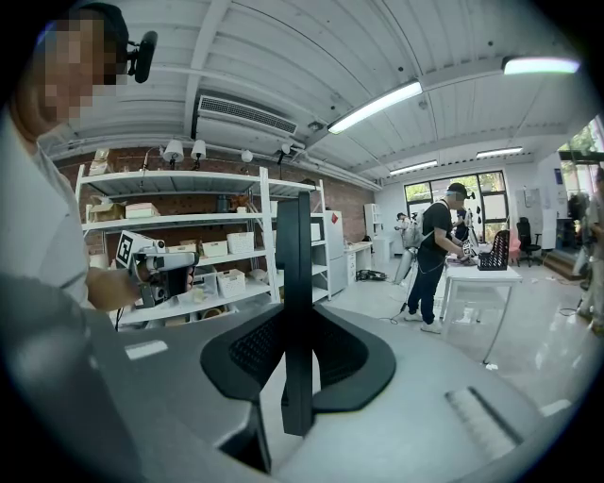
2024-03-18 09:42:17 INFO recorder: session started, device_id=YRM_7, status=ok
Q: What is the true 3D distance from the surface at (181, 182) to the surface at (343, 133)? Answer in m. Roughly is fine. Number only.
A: 2.6
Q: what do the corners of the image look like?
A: they're dark and rounded off, like a fisheye lens view.
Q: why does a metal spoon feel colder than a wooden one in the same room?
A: metal conducts heat away from your hand faster than wood does.
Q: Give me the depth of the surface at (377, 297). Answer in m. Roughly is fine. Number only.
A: 2.2
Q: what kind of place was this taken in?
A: it looks like an indoor workshop or lab with shelves and work tables.
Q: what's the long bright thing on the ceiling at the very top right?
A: it's a ceiling light that's switched on.
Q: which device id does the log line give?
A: the device id is YRM_7.
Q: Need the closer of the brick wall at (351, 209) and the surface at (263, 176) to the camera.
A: surface at (263, 176)
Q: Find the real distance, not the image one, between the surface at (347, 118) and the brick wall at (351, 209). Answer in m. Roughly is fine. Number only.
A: 2.9
